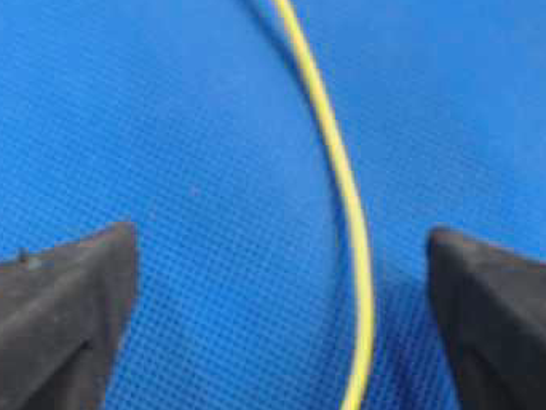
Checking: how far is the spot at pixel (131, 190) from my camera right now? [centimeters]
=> Roughly 16.3cm from the viewpoint.
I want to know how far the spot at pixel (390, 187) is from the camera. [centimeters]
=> I'd say 17.1cm.
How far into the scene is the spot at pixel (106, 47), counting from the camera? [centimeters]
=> Its depth is about 17.6cm.
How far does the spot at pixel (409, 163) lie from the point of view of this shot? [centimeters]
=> Its depth is about 17.4cm.
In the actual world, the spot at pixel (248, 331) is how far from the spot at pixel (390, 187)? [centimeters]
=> Straight line: 3.6cm.
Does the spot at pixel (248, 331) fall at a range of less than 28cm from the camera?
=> yes
